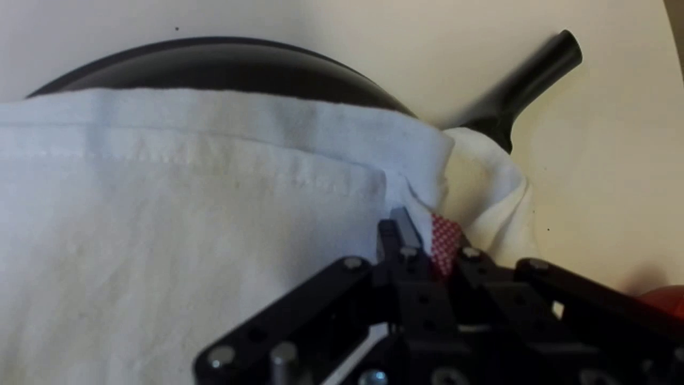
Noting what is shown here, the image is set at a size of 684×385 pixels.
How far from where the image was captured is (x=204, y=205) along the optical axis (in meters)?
0.164

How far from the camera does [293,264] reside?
0.168 m

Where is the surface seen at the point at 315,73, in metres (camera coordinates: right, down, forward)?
(-0.016, -0.069, 0.225)

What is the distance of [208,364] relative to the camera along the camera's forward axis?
0.080 m

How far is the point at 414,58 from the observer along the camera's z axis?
11.04 inches

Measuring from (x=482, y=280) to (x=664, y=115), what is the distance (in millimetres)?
461

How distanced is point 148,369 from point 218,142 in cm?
9.4

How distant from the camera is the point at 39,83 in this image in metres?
0.185

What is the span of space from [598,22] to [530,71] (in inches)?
5.04

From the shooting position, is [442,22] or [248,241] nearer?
[248,241]

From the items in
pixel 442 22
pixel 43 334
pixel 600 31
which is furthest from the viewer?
pixel 600 31

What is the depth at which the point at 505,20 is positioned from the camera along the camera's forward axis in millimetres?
317

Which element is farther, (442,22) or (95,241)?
(442,22)

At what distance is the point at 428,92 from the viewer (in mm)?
288

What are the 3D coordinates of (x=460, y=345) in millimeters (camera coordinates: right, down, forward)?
(24, 31, 81)

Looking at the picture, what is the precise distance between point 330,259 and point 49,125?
12.3cm

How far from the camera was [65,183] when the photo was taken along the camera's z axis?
15.2cm

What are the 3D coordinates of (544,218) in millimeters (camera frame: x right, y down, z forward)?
(183, 22, 355)

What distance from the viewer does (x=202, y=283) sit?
0.161 metres

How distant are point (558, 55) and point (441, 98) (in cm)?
11.7

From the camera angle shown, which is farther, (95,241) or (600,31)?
(600,31)

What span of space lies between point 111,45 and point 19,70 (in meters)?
0.041

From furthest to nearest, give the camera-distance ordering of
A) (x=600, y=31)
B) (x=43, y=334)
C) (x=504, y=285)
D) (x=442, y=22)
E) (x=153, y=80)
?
(x=600, y=31), (x=442, y=22), (x=153, y=80), (x=43, y=334), (x=504, y=285)
